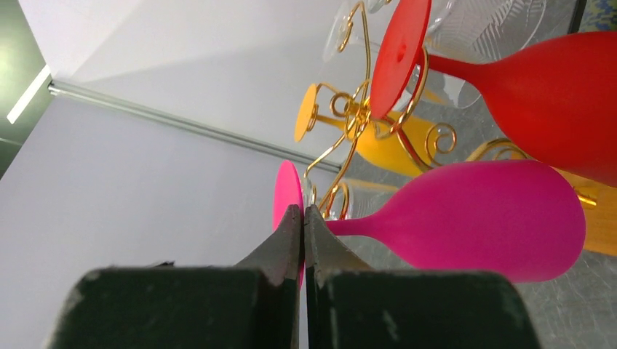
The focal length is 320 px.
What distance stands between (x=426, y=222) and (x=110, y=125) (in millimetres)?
1031

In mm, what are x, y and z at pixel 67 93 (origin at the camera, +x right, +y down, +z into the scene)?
(-696, -239, 905)

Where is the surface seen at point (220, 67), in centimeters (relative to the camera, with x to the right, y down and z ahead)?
(-22.7, -28.3, 81.8)

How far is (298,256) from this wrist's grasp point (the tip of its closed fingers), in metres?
0.059

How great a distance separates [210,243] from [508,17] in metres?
0.873

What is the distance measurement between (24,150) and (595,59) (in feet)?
3.647

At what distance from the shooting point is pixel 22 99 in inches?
82.80

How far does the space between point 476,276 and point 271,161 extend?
108.6cm

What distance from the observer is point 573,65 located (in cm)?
15.2

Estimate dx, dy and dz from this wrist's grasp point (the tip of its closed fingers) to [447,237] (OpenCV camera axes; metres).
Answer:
(0.070, 0.013, 0.004)

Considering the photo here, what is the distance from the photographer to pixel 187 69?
0.834 meters

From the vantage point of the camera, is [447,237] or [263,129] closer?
[447,237]

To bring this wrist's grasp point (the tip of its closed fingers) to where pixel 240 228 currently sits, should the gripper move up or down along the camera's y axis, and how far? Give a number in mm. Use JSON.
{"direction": "down", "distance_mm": 147}

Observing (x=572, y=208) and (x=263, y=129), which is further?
(x=263, y=129)

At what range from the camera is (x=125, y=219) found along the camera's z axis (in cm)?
85.5

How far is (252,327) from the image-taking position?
33 millimetres

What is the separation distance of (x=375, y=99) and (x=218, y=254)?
0.835 m

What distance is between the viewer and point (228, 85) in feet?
2.857

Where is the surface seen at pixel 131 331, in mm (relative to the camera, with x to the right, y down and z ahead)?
(-17, 15, 30)

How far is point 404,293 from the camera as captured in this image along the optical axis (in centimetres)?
3.3

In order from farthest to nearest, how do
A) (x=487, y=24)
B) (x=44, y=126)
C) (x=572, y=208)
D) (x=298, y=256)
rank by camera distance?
(x=44, y=126)
(x=487, y=24)
(x=572, y=208)
(x=298, y=256)

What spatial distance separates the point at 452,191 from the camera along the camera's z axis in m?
0.160

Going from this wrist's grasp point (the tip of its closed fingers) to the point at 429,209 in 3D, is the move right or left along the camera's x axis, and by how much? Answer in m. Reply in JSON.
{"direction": "right", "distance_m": 0.063}

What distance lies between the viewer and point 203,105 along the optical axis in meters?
0.953

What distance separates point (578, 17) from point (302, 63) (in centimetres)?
53.5

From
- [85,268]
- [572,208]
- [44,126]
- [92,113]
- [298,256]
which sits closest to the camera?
[298,256]

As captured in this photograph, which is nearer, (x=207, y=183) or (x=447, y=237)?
(x=447, y=237)
